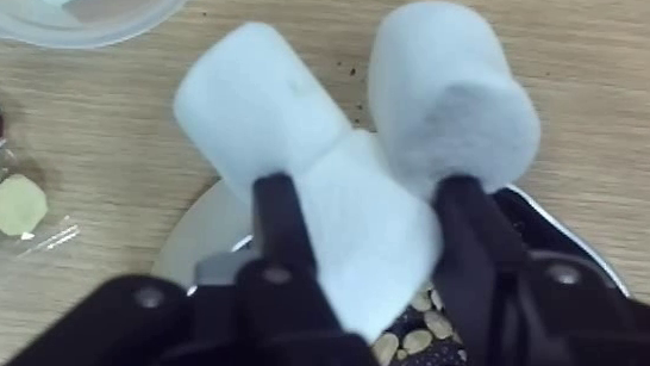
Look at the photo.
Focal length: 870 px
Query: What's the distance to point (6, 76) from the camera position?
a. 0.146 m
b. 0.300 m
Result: b. 0.300 m
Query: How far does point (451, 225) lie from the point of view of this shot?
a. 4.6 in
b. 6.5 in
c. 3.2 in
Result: b. 6.5 in
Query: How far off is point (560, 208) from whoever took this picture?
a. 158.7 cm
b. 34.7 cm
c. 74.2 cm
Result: b. 34.7 cm
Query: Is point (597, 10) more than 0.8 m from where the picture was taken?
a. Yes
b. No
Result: b. No
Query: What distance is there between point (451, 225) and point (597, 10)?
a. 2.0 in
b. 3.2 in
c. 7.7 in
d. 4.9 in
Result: c. 7.7 in
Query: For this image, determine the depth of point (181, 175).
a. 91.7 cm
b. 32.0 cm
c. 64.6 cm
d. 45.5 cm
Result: b. 32.0 cm
